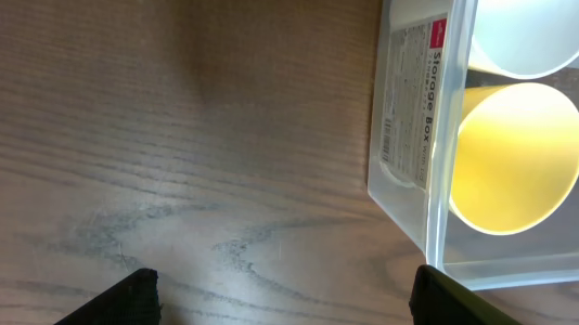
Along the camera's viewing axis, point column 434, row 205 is 0.159 m out.
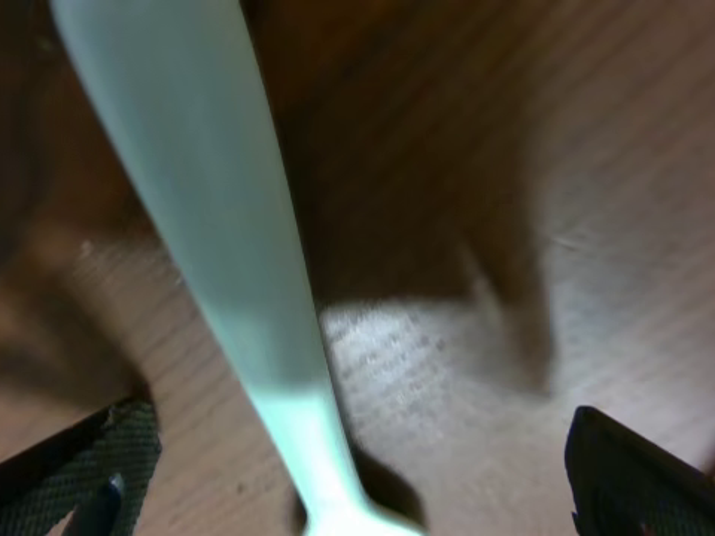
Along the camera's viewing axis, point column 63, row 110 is 0.069 m out.
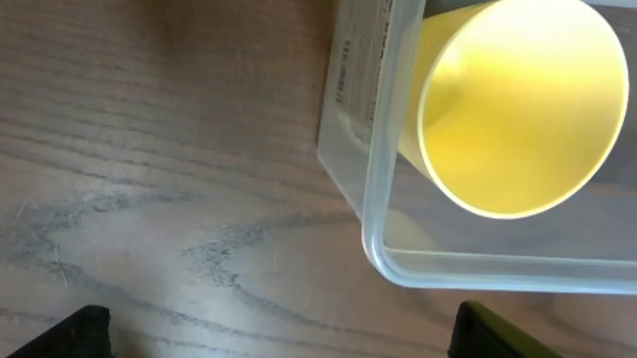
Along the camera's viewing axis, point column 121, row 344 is 0.245 m out.
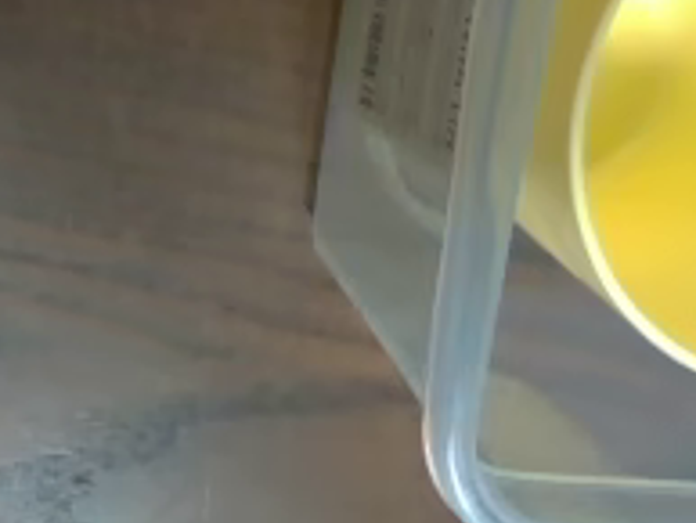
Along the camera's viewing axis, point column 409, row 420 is 0.261 m out.
